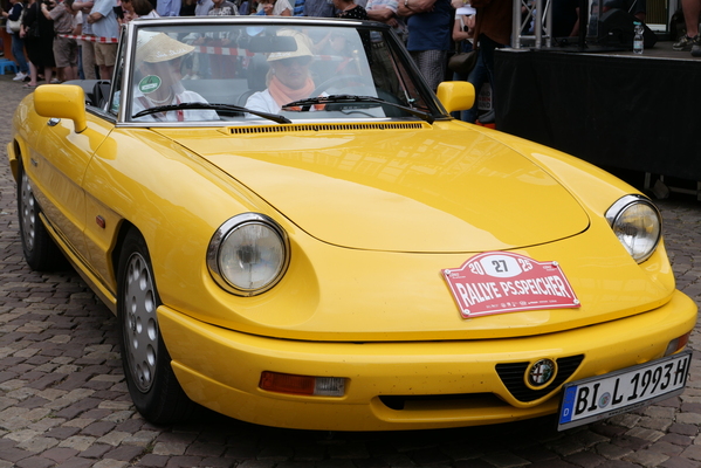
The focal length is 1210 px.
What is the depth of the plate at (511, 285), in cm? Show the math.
Endpoints: (449, 287), (565, 276)
Actual size ≈ 31.3 cm
Size in the image = √((565 - 449)² + (287 - 276)²) = 117 px
Distance = focal length · actual size / size in the image = 1210 · 31.3 / 117 = 323.7 cm
